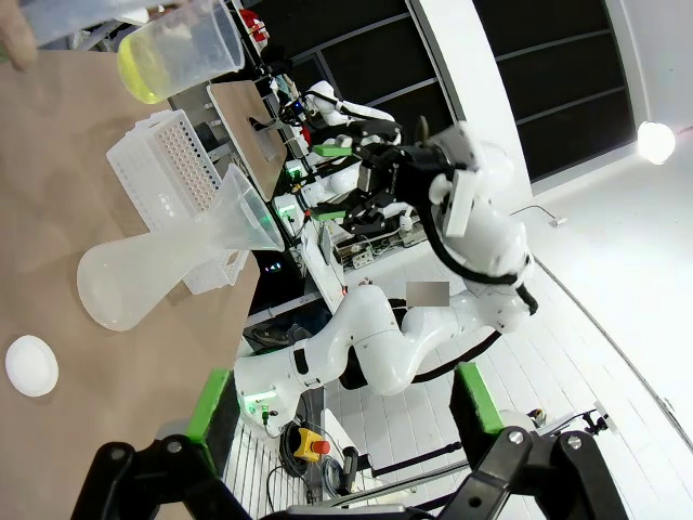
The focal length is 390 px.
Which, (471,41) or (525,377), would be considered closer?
(525,377)

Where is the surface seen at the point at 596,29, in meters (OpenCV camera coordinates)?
(3.558, -3.355, 3.965)

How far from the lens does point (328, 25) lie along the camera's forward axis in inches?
162.63

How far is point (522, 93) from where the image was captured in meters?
4.401

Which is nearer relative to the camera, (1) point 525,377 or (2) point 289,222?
(2) point 289,222

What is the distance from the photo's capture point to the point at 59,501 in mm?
219

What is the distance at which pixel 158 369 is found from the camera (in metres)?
0.444

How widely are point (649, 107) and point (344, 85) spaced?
4.643 meters

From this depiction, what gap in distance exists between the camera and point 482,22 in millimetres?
3942

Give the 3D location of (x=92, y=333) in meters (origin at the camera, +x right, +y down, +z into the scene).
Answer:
(-0.271, 0.071, 0.356)

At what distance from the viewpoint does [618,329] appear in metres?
2.676

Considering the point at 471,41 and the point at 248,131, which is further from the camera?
the point at 471,41

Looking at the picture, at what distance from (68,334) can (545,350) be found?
10.715 feet

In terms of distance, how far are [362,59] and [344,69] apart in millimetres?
258

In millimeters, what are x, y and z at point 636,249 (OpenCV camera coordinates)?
(3009, -178, 3250)

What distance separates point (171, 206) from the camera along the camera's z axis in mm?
524

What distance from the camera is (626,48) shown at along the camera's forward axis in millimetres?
3966

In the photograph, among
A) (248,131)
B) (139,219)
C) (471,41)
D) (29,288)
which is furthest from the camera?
(471,41)

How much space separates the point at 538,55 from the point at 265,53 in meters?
3.446

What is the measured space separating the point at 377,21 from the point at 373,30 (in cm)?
14.2

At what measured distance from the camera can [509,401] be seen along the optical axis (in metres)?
2.668

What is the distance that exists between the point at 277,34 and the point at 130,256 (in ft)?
15.539

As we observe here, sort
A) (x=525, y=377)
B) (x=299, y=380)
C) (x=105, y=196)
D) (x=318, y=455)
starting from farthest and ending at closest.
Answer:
1. (x=525, y=377)
2. (x=318, y=455)
3. (x=299, y=380)
4. (x=105, y=196)
